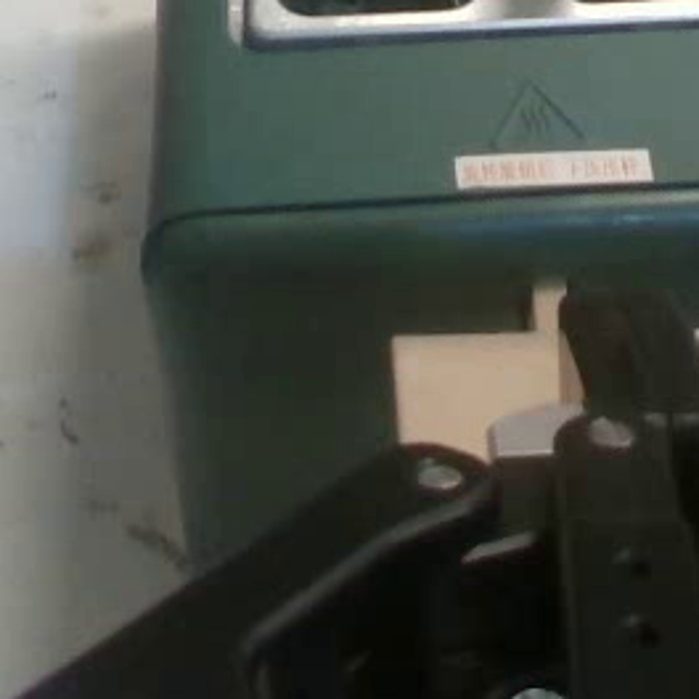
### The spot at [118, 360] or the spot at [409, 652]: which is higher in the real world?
The spot at [409, 652] is higher.

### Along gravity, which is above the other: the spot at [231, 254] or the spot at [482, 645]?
The spot at [482, 645] is higher.

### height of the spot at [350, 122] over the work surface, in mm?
It's 158 mm up.

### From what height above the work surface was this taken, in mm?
It's 345 mm up.

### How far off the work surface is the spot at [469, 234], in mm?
Its height is 154 mm.

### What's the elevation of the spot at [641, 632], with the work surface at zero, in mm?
Its height is 238 mm.

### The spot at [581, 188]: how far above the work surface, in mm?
It's 157 mm up.

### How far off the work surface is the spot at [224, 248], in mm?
It's 153 mm up.

